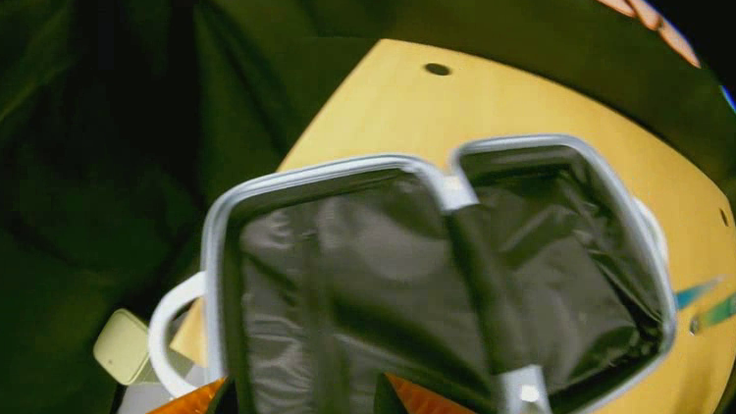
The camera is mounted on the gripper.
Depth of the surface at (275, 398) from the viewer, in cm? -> 20.0 cm
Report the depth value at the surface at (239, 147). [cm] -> 88.9 cm
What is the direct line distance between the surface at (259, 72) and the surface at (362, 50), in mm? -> 293 mm
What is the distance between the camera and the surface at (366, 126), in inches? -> 17.9 in
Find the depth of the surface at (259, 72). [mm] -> 778 mm
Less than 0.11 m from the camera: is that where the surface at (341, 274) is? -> No
